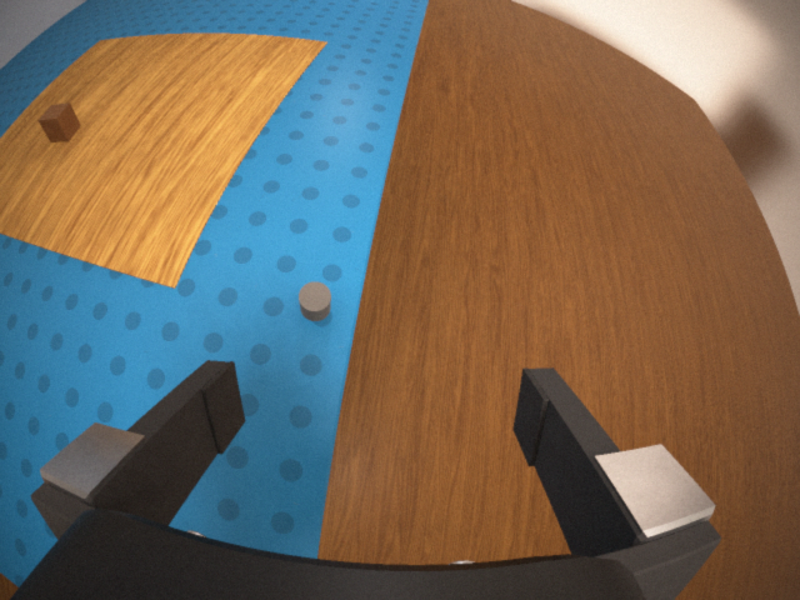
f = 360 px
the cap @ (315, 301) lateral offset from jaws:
Left by 2.0 inches
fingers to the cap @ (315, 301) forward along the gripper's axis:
4.8 inches
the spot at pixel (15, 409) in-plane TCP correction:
Left by 11.8 inches and down by 2.6 inches
